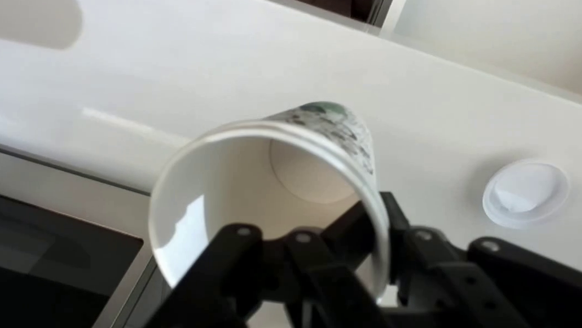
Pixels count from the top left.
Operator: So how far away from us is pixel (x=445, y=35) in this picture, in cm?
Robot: About 50.6cm.
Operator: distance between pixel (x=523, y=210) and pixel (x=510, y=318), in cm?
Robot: About 44.2cm.
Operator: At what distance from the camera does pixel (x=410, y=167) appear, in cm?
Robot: About 45.5cm.
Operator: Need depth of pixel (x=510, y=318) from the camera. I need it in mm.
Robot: About 82mm.
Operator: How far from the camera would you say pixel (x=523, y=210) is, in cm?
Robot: About 46.3cm.
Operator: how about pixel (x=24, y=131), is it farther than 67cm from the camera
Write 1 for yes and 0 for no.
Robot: 0
